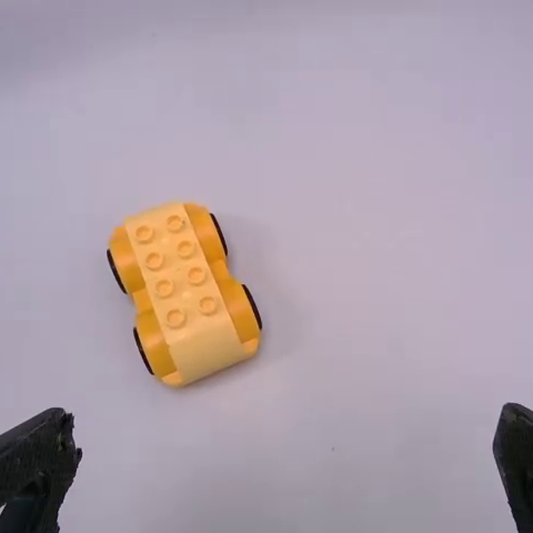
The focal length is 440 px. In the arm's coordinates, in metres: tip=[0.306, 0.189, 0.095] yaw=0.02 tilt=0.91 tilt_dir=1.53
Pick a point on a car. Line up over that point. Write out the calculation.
Car: at (183, 291)
Going straight down, the gripper lands at: (268, 460)
Offset right in the image ≈ -0.041 m
Offset up in the image ≈ 0.072 m
Image right, in the arm's axes = (cos(yaw), sin(yaw)) = (cos(0.02), sin(0.02)) = (1.000, 0.020)
Image up, in the arm's axes = (-sin(yaw), cos(yaw)) = (-0.020, 1.000)
Move = offset right × image right + offset up × image up = -0.041 × (1.000, 0.020) + 0.072 × (-0.020, 1.000) = (-0.042, 0.071) m
Target = tip + move = (0.306, 0.189) + (-0.042, 0.071) = (0.264, 0.260) m
Length of the move = √((-0.042)² + 0.071²) = 0.082 m
Lined up already (within 0.02 m)? 0.082 ≥ 0.02, so no
